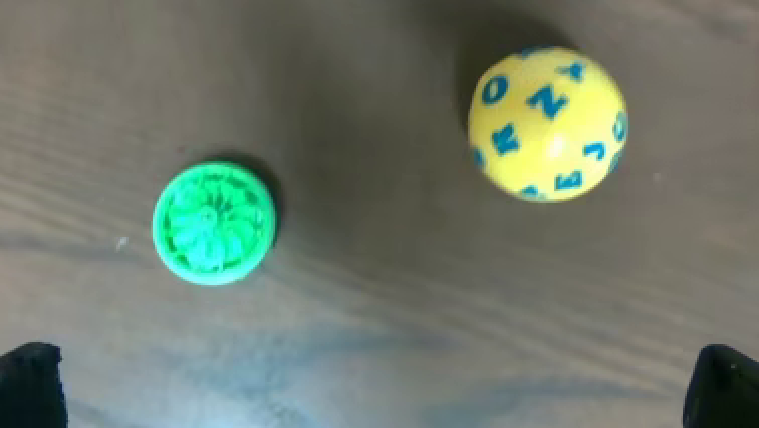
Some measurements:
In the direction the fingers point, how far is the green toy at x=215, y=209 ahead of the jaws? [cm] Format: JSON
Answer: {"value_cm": 16.7}
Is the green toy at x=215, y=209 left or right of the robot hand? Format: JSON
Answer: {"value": "left"}
